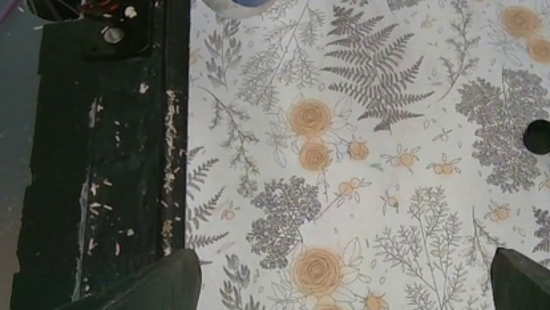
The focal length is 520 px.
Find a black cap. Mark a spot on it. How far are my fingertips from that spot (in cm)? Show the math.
Where the fingertips would meet: pixel (345, 262), depth ≈ 14.9 cm
Black cap: pixel (542, 135), depth ≈ 46.6 cm
Forward = object depth - fingertip depth = 46.6 - 14.9 = 31.7 cm
Right of the fingertips ≈ 17.4 cm
Down from the fingertips ≈ -7.2 cm
Straight-line distance = √(forward² + right² + down²) = √(31.7² + 17.4² + (-7.2)²) = 36.9 cm
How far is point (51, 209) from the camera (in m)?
0.454
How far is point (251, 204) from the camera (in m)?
0.452
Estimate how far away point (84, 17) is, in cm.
53.8
